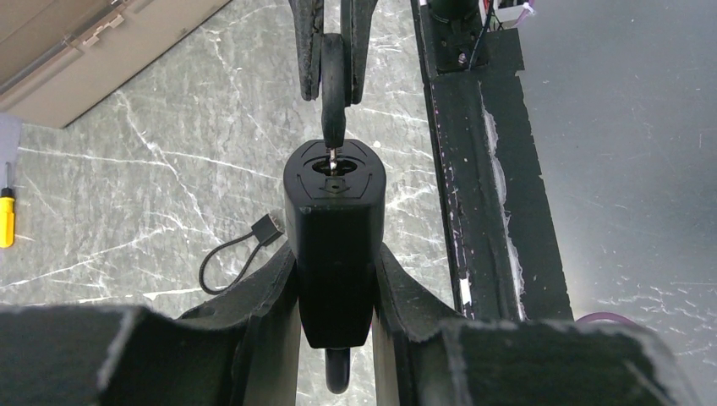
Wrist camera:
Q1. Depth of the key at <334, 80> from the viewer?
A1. around 9.0 cm

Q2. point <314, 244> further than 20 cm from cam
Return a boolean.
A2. false

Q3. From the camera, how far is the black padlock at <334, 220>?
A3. around 9.3 cm

